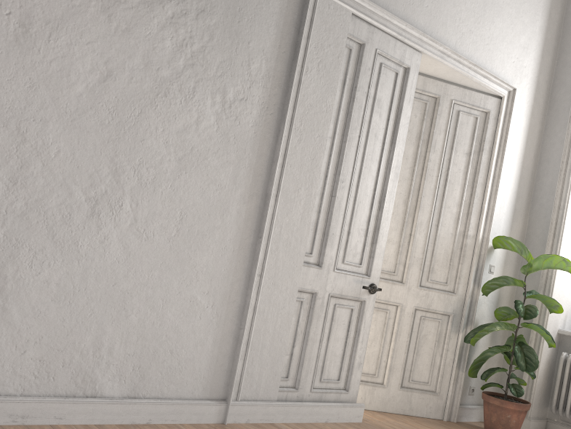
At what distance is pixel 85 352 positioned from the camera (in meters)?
3.43

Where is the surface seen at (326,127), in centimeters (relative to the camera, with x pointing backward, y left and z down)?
(-437, -28, -59)

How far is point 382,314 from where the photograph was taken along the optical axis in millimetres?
5287

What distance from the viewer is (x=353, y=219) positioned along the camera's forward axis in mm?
4642

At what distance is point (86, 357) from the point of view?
3.43m

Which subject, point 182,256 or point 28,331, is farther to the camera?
point 182,256

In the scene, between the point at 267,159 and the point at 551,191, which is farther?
the point at 551,191

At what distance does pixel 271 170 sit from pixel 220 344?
1.14 metres

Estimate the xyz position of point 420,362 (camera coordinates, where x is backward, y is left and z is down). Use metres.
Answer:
(-5.37, -1.13, 1.24)

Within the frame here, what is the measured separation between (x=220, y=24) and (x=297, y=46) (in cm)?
57

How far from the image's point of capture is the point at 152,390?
369cm

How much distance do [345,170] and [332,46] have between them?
0.84 metres

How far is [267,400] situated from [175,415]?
69 cm

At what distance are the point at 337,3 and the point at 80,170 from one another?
2093 mm

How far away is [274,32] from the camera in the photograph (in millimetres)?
4064

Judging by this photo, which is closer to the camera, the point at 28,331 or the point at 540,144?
the point at 28,331

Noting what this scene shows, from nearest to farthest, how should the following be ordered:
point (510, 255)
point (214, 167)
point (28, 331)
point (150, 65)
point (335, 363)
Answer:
point (28, 331) < point (150, 65) < point (214, 167) < point (335, 363) < point (510, 255)

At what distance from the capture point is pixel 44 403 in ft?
10.8

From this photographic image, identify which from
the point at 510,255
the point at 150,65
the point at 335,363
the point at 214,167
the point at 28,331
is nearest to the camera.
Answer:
the point at 28,331

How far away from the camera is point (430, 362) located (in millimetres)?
5395

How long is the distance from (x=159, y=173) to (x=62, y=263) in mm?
722

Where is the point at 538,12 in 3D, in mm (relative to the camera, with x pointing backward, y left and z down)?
(-5840, -2281, -1814)

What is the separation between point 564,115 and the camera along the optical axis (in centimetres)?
589
